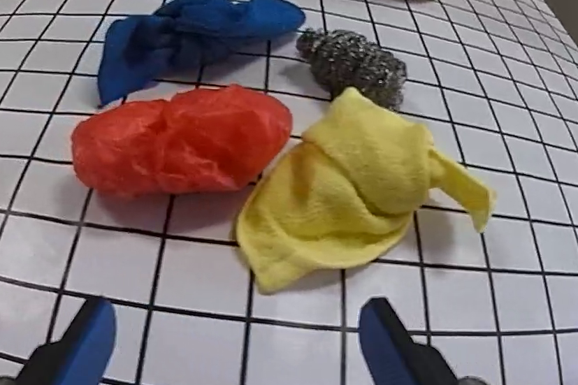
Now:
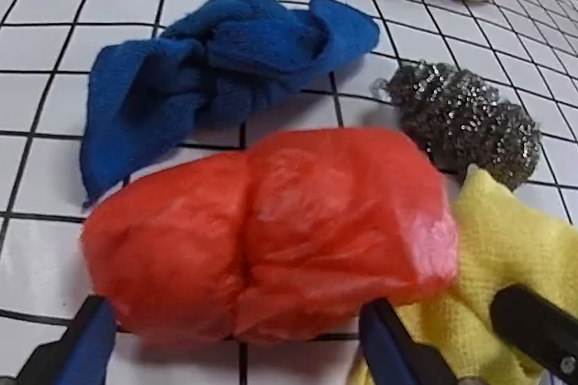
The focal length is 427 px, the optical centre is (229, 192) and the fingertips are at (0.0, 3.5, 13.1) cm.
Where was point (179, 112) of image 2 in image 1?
[159, 58]
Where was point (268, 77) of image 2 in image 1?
[207, 36]
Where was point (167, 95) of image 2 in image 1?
[152, 48]
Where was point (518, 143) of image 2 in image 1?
[380, 73]
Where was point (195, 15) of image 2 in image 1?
[171, 3]
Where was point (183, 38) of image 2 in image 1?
[162, 16]
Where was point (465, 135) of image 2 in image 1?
[342, 71]
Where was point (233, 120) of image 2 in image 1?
[190, 64]
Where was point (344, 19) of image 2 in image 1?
[270, 6]
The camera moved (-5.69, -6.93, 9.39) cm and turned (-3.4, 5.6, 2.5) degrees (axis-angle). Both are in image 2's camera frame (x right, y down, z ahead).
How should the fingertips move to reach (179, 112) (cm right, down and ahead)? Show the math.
Same point in image 1: (159, 58)
Lens distortion: too large to triangulate
Depth by eye ≈ 16.0 cm
Right of the camera = (x - centre x) * depth / focal length = (179 - 229) * 16.0 / 427 = -1.9 cm
Down from the camera = (y - centre y) * depth / focal length = (112 - 192) * 16.0 / 427 = -3.0 cm
From the fingertips = (right, down, depth) - fingertips = (-1.9, -3.0, 16.0) - (0.0, 3.5, 13.1) = (-1.9, -6.5, 2.9) cm
Would closing now pinch that exact spot? no
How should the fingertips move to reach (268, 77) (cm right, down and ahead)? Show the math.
Same point in image 1: (207, 36)
Lens distortion: small
Corrected for the turn = (207, 36) rotated by (3.4, -5.6, -2.5) degrees = (156, 7)
Shift in x = 156 - 268 = -112 px
Pixels from centre = 156 - 229 = -73 px
Depth = (focal length * move right - pixels from centre * move ahead) / shift = (427 * (-5.69) - (-73) * 9.39) / (-112) = (-2429.63 - (-685.47)) / (-112) = -1744.16 / (-112) = 15.6 cm
Right of the camera ≈ 1.5 cm
Down from the camera ≈ -4.3 cm
From the fingertips = (right, down, depth) - fingertips = (1.5, -4.3, 15.6) - (0.0, 3.5, 13.1) = (1.5, -7.8, 2.5) cm
Would closing now pinch that exact spot? no
